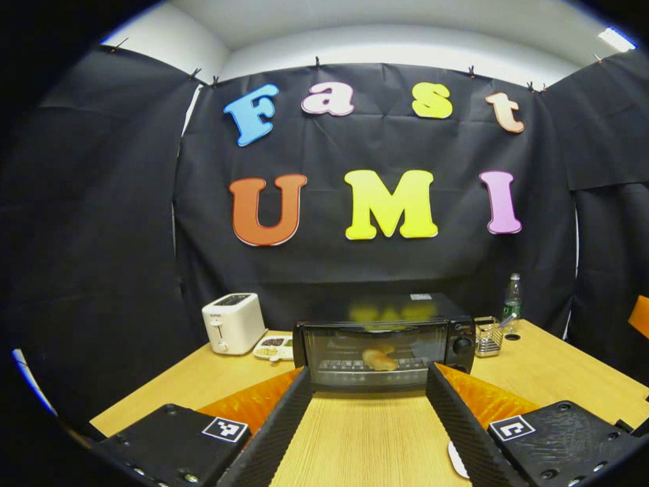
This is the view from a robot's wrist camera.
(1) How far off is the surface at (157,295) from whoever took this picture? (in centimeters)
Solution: 76.5 cm
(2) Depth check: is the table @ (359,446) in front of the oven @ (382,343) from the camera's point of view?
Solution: yes
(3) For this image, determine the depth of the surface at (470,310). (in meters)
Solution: 0.777 m
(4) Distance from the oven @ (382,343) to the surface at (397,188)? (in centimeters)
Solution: 64.1 cm
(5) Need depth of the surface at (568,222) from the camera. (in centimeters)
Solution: 66.2 cm
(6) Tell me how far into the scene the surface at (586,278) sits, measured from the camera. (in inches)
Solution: 22.7 in
